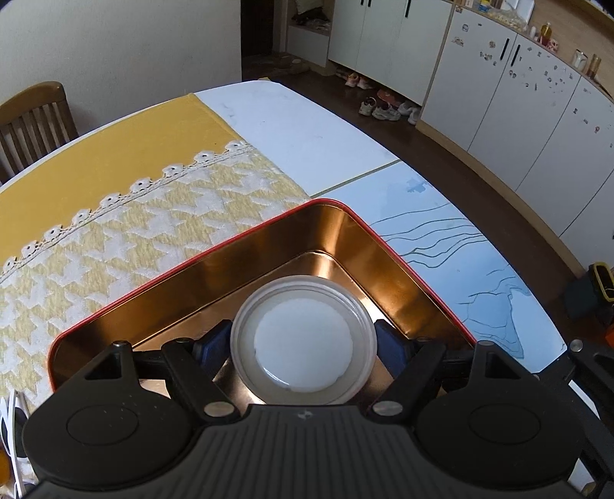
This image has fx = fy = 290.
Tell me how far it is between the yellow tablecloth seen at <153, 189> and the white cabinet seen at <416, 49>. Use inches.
75.0
